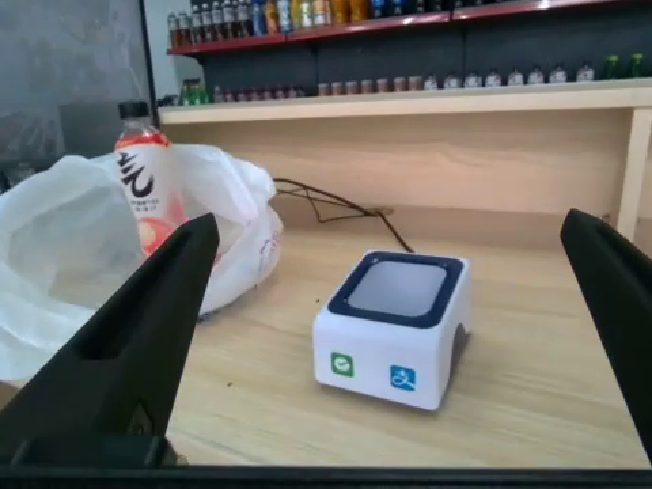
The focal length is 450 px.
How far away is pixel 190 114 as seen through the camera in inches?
28.87

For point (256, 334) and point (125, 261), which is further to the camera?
point (125, 261)

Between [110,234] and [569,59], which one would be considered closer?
[110,234]

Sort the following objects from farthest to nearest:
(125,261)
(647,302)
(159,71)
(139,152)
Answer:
(159,71) > (125,261) > (139,152) > (647,302)

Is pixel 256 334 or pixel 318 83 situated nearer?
pixel 256 334

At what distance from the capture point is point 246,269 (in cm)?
46.1

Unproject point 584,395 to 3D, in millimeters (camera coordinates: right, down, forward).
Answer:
(180, 105, 297)

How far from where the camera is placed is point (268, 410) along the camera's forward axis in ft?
1.095

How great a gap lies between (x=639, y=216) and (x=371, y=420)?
0.476 meters

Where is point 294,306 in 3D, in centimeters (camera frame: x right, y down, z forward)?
(-3.2, 6.4, 46.8)

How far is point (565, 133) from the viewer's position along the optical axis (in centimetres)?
56.9

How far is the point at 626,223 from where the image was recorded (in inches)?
19.42

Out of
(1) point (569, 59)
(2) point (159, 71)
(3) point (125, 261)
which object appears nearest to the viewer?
(3) point (125, 261)

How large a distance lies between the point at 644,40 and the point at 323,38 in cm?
135.3

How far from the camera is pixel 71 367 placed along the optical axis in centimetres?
7.5

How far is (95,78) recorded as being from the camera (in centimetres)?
76.9

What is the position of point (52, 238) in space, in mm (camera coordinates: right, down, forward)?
(-328, -7, 565)

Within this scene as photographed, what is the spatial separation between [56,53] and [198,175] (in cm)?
41.3

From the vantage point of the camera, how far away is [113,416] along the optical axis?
7.0 cm

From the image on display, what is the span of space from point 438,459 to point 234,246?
0.279m

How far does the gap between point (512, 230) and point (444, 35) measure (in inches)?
66.15

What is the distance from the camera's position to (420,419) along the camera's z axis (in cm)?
30.2

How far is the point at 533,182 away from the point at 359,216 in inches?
10.25
